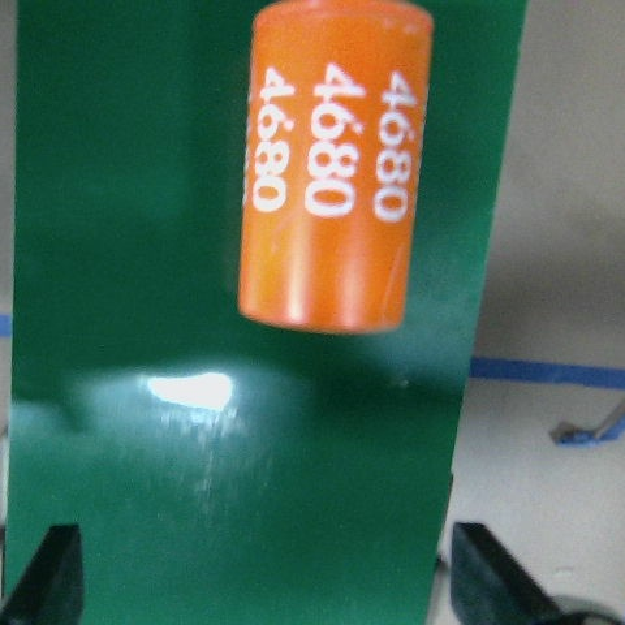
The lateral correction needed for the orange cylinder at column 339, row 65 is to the right.
